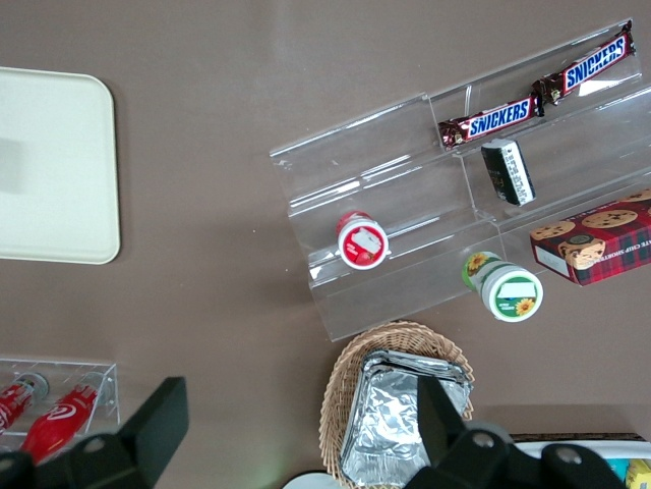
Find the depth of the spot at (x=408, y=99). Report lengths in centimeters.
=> About 55.0 cm.
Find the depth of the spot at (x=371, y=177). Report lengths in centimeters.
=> About 56.9 cm.
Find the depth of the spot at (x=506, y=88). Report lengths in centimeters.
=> About 55.2 cm.
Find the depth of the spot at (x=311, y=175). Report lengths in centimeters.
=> About 57.1 cm.
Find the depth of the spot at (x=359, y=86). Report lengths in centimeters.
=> About 54.7 cm.
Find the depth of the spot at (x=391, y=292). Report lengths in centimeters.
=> About 50.2 cm.
